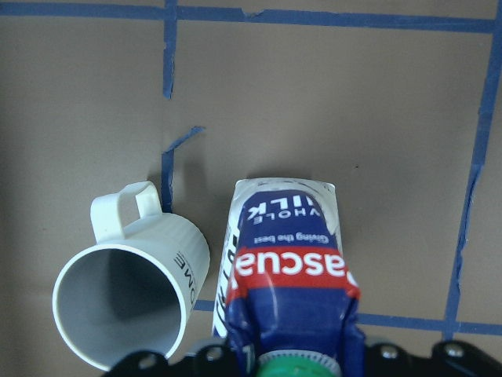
vertical distance from gripper axis to the milk at (287,266) (tool frame) in inches? Number only. Count down as positive.
-1.1
Based on this wrist cam shot, is the cup at (129,303) left of where the TCP is now?
Yes
How far does the arm still need to advance before the fingertips are even with the cup at (129,303) in inches? Number only.
4.7
